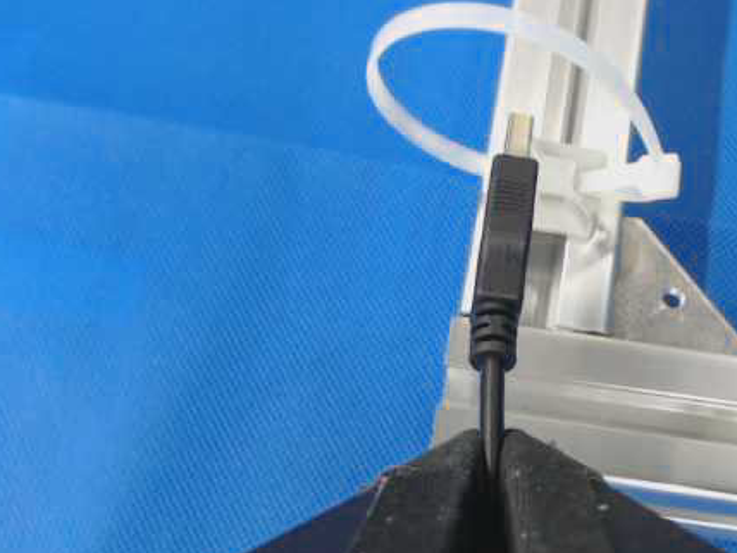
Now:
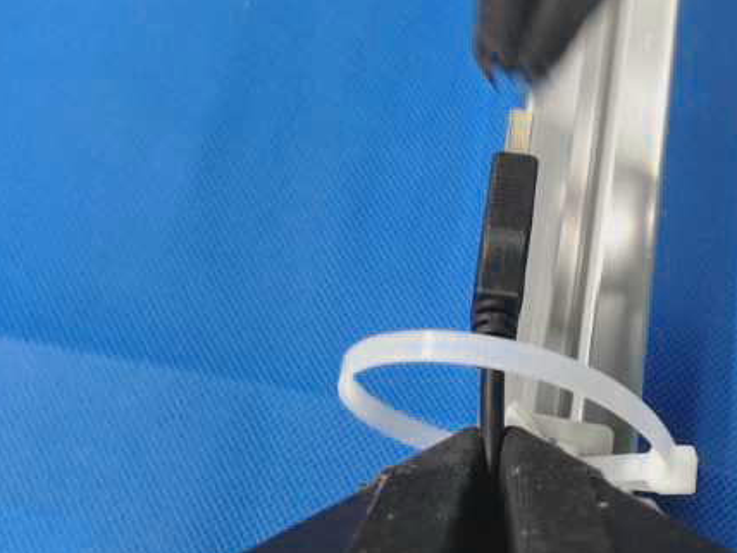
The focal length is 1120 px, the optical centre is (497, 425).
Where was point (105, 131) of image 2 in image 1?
out of view
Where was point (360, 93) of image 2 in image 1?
out of view
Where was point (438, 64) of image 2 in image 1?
out of view
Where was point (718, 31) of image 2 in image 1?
out of view
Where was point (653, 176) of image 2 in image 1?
out of view
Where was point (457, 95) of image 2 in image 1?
out of view
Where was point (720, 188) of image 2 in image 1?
out of view
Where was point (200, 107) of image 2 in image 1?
out of view
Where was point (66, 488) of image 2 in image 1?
[113, 233]
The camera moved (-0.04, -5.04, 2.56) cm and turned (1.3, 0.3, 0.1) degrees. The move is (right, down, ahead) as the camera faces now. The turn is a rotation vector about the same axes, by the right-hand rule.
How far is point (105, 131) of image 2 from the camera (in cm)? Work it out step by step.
Match in image 1: out of view, so can't triangulate
Depth ≈ 26.0 cm
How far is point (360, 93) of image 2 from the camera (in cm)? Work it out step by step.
Match in image 1: out of view, so can't triangulate
Depth ≈ 26.5 cm
